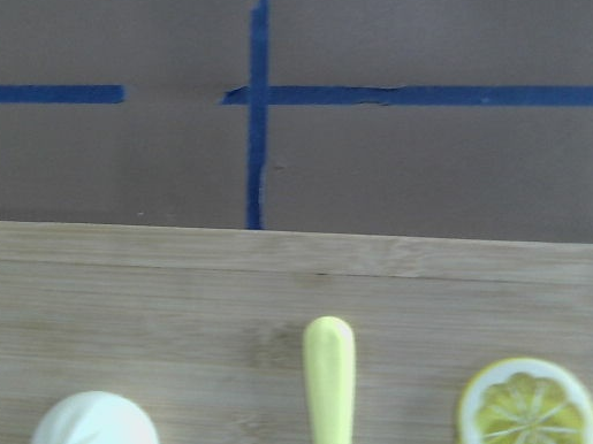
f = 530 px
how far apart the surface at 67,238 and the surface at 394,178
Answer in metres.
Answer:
0.168 m.
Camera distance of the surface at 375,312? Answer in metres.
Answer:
0.253 m.
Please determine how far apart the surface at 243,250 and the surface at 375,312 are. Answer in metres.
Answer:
0.069 m.
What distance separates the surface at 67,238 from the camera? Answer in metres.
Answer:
0.266 m.
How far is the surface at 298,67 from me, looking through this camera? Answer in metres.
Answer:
0.273 m.
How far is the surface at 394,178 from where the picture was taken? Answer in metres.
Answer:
0.269 m.
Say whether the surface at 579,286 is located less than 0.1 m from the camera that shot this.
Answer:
Nope.
